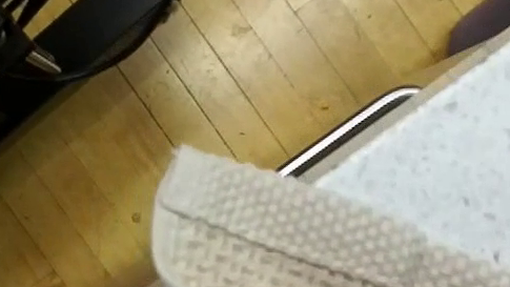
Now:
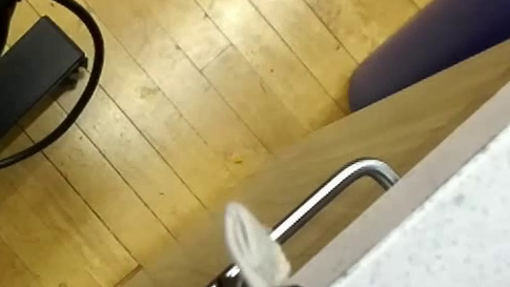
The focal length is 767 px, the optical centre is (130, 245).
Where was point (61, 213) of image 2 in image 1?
[141, 145]
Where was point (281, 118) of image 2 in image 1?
[373, 66]
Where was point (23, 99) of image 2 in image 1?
[113, 27]
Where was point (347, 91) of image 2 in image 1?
[446, 44]
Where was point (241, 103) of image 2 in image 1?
[333, 48]
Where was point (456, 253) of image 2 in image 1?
[443, 157]
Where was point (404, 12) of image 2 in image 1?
out of view
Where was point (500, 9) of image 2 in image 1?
out of view
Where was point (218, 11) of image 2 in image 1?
out of view
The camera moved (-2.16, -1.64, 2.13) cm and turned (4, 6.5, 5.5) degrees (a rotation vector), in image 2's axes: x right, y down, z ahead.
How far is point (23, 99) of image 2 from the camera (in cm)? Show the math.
Match in image 1: (113, 27)
Lens distortion: small
With the camera's turn undone = (113, 27) rotated by (-4, -6.5, -5.5) degrees = (8, 89)
Disparity in x = 8 - 23 = -15 px
Pixels from centre = 8 - 130 = -122 px
Depth = (focal length · move right - pixels from centre · move ahead) / disparity = (767 · (-2.16) - (-122) · 2.13) / (-15) = (-1656.72 - (-259.86)) / (-15) = -1396.86 / (-15) = 93.1 cm
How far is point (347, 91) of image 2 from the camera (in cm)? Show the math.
Match in image 1: (446, 44)
Lens distortion: small
With the camera's turn undone = (446, 44) rotated by (-4, -6.5, -5.5) degrees = (327, 83)
Disparity in x = 327 - 347 = -20 px
Pixels from centre = 327 - 130 = 197 px
Depth = (focal length · move right - pixels from centre · move ahead) / disparity = (767 · (-2.16) - 197 · 2.13) / (-20) = (-1656.72 - 419.61) / (-20) = -2076.33 / (-20) = 103.8 cm
